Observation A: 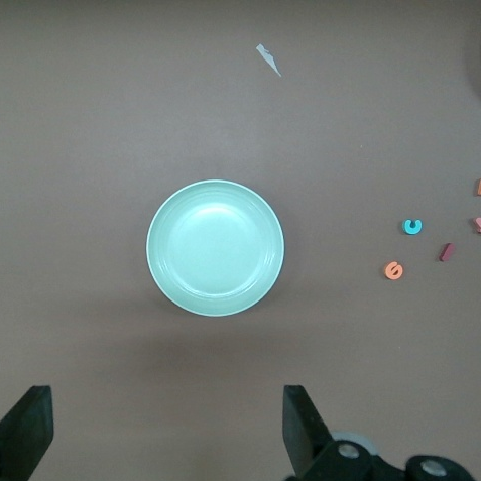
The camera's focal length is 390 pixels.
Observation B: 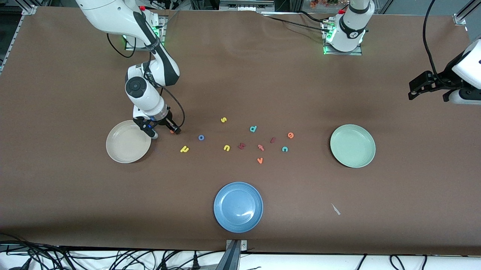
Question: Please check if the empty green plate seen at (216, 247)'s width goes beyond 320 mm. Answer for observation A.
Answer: No

